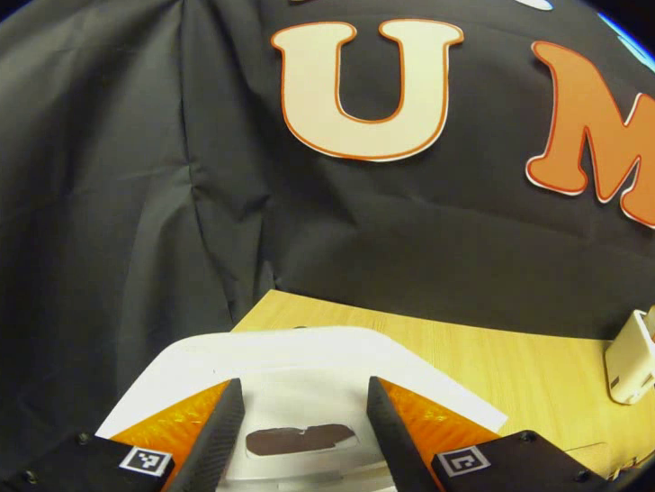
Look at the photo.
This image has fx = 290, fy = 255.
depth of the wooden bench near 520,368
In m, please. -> 0.293 m
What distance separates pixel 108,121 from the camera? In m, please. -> 0.338 m
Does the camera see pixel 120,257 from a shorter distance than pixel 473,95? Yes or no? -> No
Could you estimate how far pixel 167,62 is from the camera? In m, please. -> 0.354 m
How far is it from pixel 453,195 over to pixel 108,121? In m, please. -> 0.537 m
